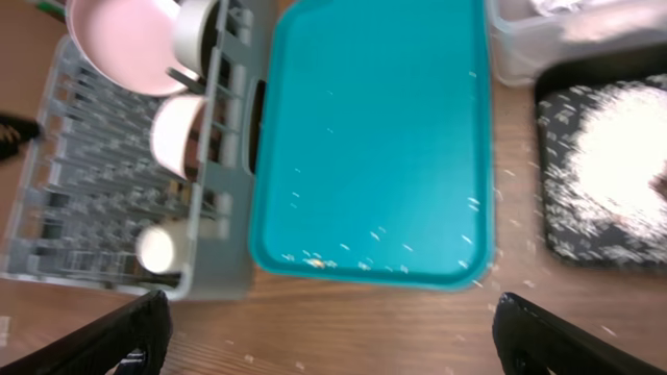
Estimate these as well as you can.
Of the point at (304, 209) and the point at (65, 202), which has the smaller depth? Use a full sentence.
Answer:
Comparing the point at (304, 209) with the point at (65, 202), the nearer to the camera is the point at (304, 209).
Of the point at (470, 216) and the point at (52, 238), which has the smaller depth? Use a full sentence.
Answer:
Comparing the point at (470, 216) with the point at (52, 238), the nearer to the camera is the point at (470, 216).
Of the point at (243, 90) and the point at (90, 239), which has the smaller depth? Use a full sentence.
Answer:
Comparing the point at (243, 90) with the point at (90, 239), the nearer to the camera is the point at (243, 90).
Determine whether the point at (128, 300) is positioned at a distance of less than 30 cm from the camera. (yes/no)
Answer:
no
